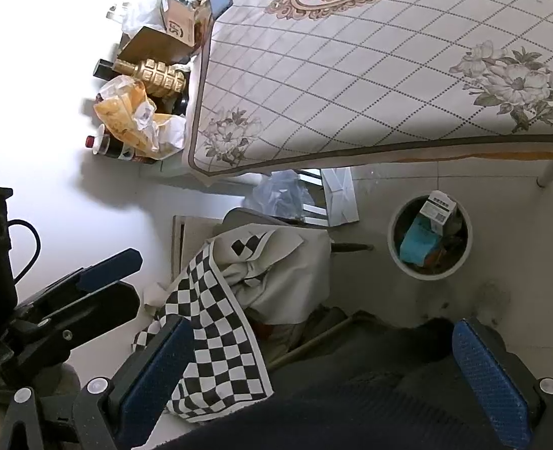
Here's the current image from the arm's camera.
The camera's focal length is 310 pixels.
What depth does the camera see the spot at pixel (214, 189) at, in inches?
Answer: 45.0
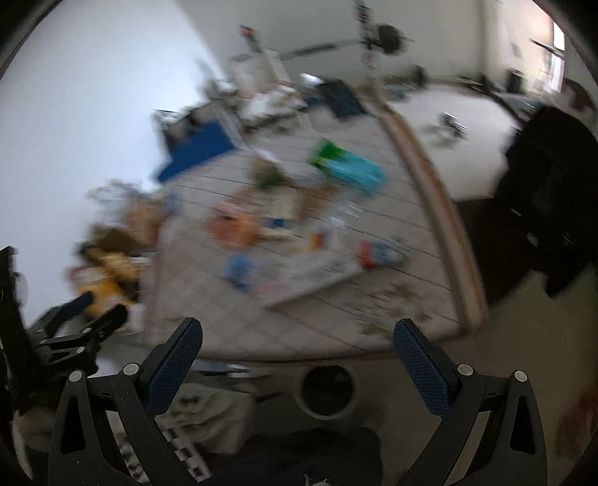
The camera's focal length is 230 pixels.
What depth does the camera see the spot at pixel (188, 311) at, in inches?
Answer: 20.8
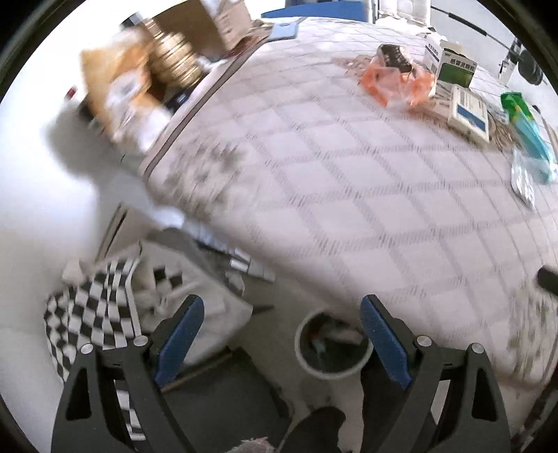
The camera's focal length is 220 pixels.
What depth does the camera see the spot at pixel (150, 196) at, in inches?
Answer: 12.5
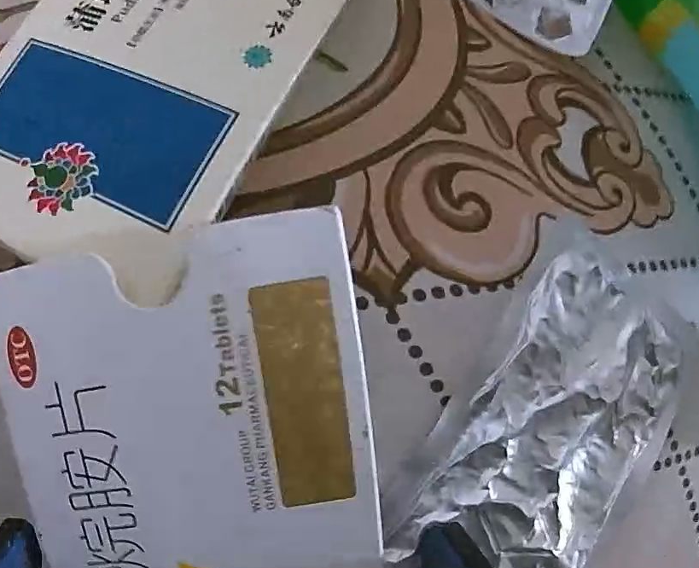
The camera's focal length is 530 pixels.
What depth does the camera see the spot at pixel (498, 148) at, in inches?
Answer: 7.5
